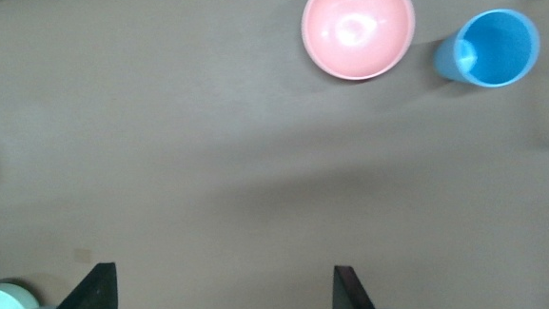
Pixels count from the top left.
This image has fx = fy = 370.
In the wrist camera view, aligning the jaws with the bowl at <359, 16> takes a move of 159 millimeters to the right and 187 millimeters up.
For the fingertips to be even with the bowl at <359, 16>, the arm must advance 358 millimeters.
